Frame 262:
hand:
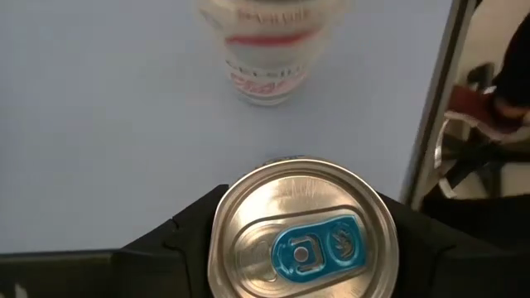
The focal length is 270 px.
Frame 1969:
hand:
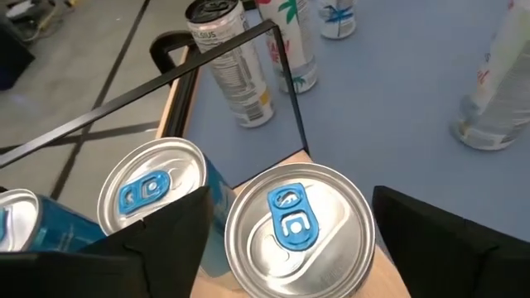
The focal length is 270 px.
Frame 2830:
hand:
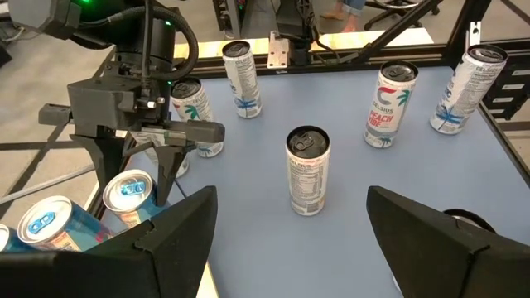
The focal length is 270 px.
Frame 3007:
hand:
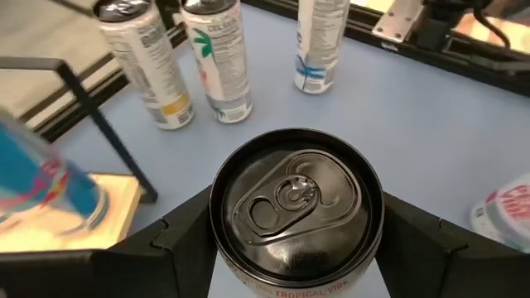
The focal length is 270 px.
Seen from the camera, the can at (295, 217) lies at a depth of 3.3 in.
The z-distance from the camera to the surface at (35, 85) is 60.2 in.
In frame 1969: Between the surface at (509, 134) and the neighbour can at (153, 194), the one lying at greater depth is the surface at (509, 134).
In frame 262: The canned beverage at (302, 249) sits 3.0 in from the camera.
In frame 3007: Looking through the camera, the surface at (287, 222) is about 3.3 in away.
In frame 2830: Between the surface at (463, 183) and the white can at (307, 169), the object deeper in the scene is the surface at (463, 183).
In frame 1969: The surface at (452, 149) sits 11.1 in from the camera.
